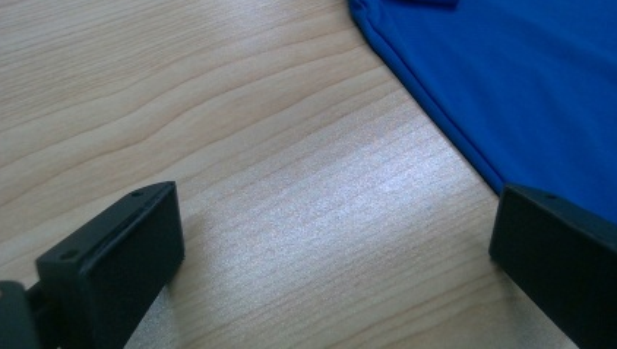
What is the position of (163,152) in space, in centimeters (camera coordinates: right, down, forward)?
(-5.2, -0.8, 11.3)

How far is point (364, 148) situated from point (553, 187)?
0.210ft

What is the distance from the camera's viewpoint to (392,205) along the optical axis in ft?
0.339

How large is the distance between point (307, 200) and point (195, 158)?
43 millimetres

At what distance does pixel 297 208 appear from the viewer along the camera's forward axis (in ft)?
0.338

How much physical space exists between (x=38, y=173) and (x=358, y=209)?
110 millimetres

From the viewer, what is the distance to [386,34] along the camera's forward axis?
0.135 metres

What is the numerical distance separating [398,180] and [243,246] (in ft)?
0.181

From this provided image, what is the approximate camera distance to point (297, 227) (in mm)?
100

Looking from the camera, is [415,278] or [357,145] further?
[357,145]

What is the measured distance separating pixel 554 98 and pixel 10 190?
0.198 meters

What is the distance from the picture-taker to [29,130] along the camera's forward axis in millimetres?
117

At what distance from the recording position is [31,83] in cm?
12.7

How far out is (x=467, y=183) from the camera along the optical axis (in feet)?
0.350

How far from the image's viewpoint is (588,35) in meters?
0.135

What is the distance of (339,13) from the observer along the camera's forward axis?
5.71 inches

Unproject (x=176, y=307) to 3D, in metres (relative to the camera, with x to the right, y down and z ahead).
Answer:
(-0.038, 0.038, 0.090)

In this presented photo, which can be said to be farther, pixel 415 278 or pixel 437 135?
pixel 437 135

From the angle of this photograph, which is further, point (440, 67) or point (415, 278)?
point (440, 67)

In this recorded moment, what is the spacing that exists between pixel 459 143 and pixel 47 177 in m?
0.144

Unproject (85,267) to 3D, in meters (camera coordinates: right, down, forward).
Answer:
(-0.037, 0.016, 0.052)
